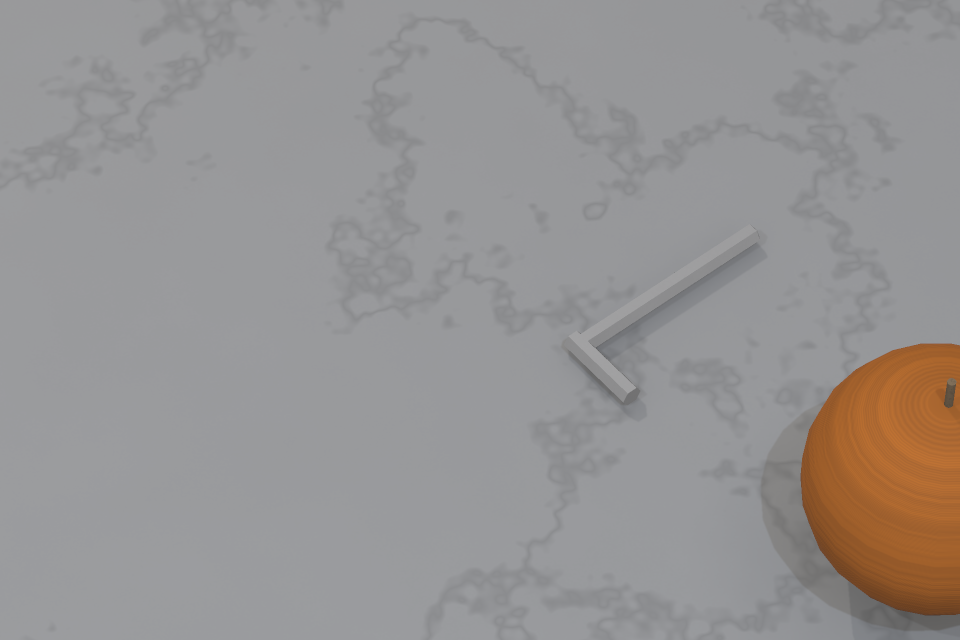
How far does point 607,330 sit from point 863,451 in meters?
0.124

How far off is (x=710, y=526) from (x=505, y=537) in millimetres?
59

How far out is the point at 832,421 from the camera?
110.3 cm

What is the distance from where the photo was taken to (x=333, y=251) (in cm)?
121.6

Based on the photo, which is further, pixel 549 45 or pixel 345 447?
pixel 549 45

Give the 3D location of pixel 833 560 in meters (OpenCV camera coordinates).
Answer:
(0.099, 0.067, 1.110)

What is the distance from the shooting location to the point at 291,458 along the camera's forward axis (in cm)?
116.8

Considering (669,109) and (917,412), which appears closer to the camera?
(917,412)

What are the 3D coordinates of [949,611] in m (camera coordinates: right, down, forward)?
(0.131, 0.081, 1.107)

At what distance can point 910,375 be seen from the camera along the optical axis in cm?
109.9

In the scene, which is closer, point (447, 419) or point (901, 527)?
point (901, 527)

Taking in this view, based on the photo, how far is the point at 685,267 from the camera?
1.204m

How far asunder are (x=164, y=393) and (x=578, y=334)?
0.125m

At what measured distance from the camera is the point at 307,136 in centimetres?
124.4

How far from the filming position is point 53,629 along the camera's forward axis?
1.132 m

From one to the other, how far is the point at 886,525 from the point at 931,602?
2.9 centimetres

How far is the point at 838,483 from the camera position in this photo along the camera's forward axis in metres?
1.095
